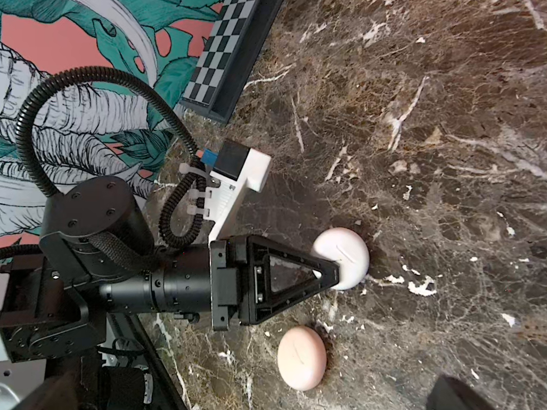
Input: For alignment with the peach round case at x=302, y=357, is a left correction of the hand required? Reply YES or NO.
Output: NO
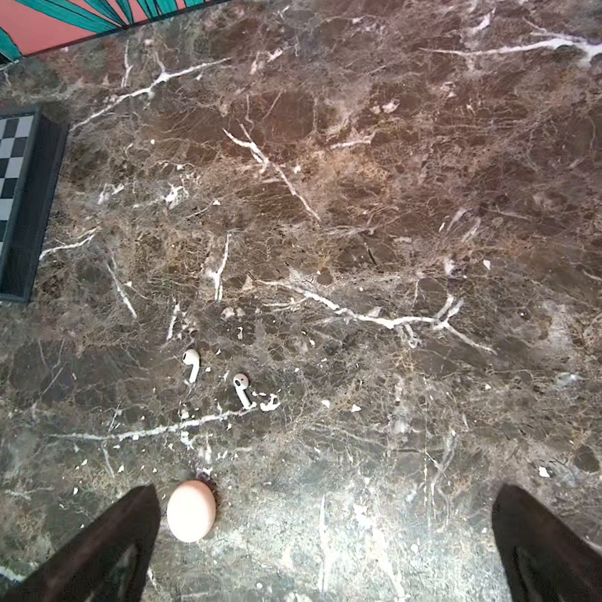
Input: For alignment with the closed pink case at x=189, y=511, is a left correction of the hand required? Reply YES or NO.
Output: YES
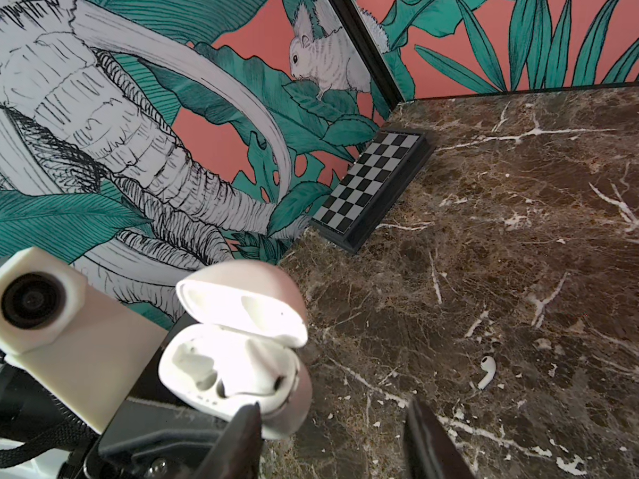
Input: For alignment with the white case at x=232, y=372, is a left correction of the hand required? Reply YES or NO.
Output: YES
